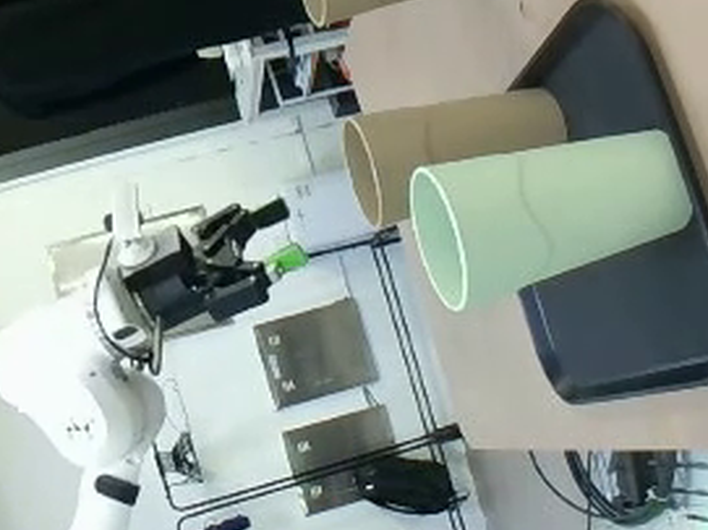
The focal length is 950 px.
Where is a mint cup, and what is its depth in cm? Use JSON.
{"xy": [505, 223], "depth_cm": 51.1}
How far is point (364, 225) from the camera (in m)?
4.432
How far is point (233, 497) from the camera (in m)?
4.159
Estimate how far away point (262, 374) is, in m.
4.304
